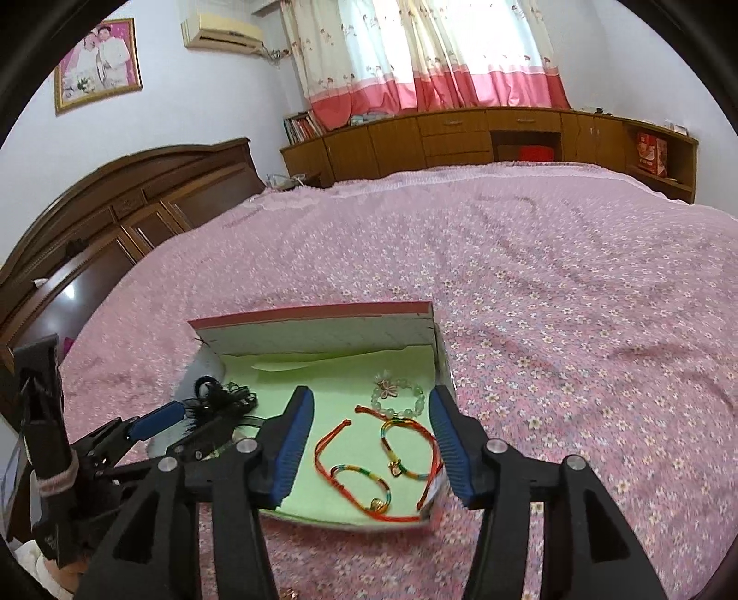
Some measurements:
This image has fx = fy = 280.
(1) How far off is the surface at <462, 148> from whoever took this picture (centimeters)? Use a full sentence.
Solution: From the lens, the surface at <462, 148> is about 172.6 centimeters away.
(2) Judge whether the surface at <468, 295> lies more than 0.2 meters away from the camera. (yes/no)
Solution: Yes
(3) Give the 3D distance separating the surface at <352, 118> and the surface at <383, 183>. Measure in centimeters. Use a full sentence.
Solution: A string stretched from the surface at <352, 118> to the surface at <383, 183> would measure 142.9 centimeters.
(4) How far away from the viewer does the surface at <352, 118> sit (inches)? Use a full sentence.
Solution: The camera is separated from the surface at <352, 118> by 74.7 inches.
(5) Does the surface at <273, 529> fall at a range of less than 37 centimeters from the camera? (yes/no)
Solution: Yes
